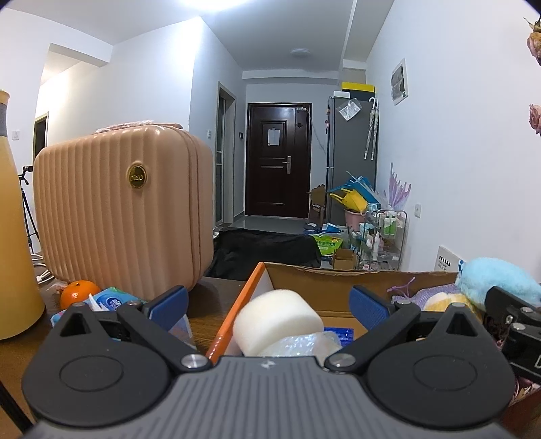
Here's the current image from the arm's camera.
How far is the open cardboard box at (304, 275) to the peach ribbed suitcase at (125, 209)? [centimeters] Format: JSON
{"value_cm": 23.2}

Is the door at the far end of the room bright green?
No, it's dark brown.

The surface at (229, 84) and the open cardboard box at (304, 275): which is further from the camera? Format: JSON
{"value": "surface at (229, 84)"}

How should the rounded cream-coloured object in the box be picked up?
Close the gripper gently around its sides and lift it straight up, so it isn't squashed.

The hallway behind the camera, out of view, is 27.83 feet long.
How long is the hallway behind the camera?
The hallway behind the camera is 27.83 feet long.

The peach ribbed suitcase at (125, 209) or the point at (277, 319): which one is farther away from the camera? Format: JSON
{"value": "peach ribbed suitcase"}

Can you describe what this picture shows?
A black two-sided gripper is held over an open cardboard box of soft, light-coloured items, with a ribbed peach suitcase to the left and a dark door at the back of a white-walled room.

